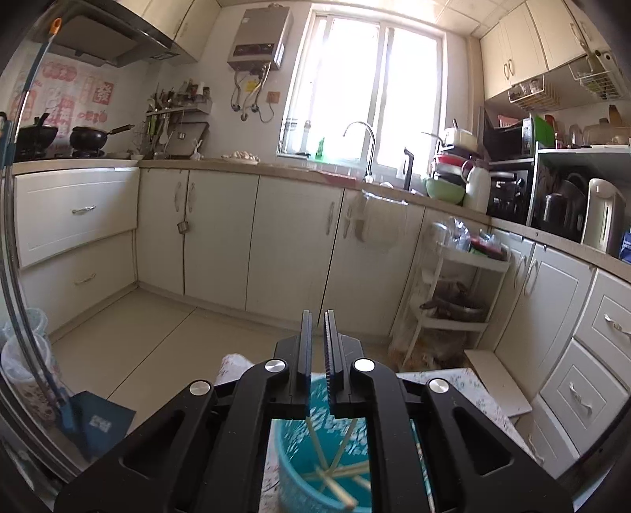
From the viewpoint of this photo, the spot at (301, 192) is 39.3 in away.
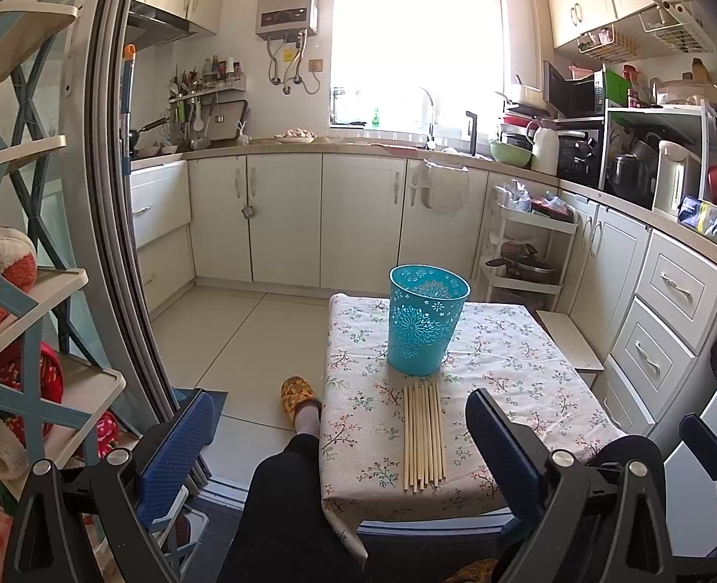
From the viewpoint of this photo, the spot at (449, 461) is 14.1 in away.
